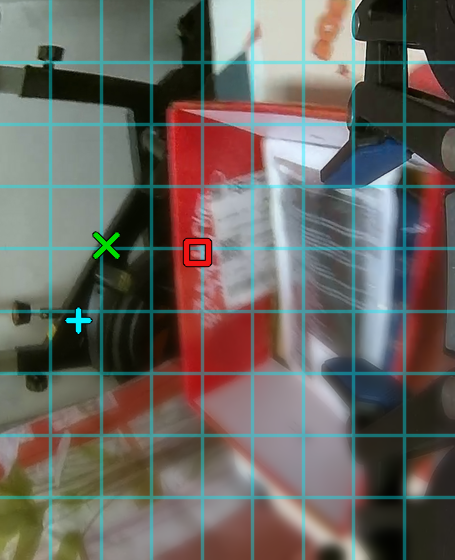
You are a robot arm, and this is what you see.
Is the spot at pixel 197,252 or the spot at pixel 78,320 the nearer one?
The spot at pixel 197,252.
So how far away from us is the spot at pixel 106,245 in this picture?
88.9 centimetres.
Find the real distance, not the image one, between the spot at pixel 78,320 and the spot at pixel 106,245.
17.9 centimetres.
